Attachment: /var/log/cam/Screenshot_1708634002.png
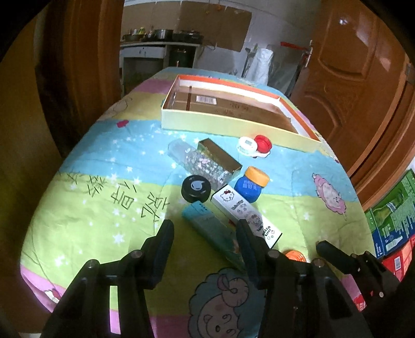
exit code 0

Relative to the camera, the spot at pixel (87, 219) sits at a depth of 4.7 in.
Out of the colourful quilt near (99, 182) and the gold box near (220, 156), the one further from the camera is the gold box.
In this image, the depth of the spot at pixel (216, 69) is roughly 67.8 in.
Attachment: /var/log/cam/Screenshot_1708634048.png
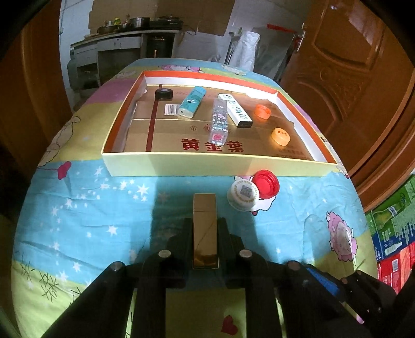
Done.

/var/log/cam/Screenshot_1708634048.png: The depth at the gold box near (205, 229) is 4.4 in.
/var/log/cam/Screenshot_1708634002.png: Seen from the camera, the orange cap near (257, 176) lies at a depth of 6.7 in.
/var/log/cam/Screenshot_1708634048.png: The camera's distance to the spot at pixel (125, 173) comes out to 5.3 in.
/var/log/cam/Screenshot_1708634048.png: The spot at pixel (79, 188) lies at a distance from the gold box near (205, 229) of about 5.0 in.
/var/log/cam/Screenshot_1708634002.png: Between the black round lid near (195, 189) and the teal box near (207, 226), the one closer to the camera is the teal box.
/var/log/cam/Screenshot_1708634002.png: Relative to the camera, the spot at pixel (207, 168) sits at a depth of 6.6 in.
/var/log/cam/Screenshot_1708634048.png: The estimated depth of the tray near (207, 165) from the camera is 5.7 in.
